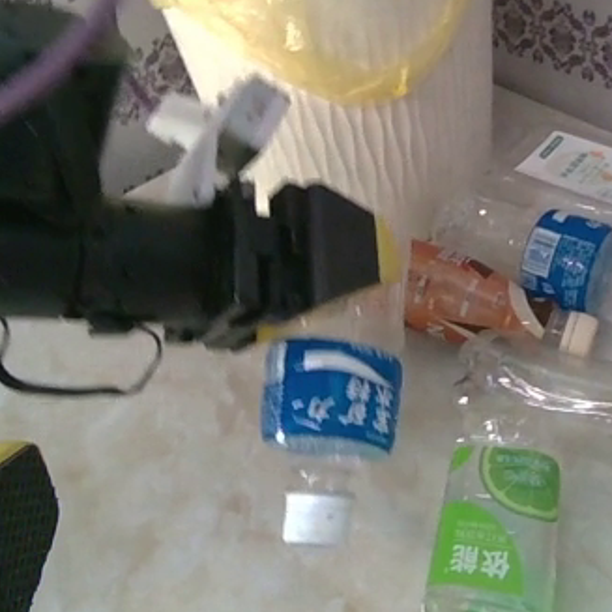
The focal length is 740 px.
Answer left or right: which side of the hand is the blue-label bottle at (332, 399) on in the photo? left
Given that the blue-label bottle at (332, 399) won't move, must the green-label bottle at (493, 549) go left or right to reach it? left
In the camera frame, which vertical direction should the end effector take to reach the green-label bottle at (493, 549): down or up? down
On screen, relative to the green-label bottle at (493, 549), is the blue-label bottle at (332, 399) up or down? up
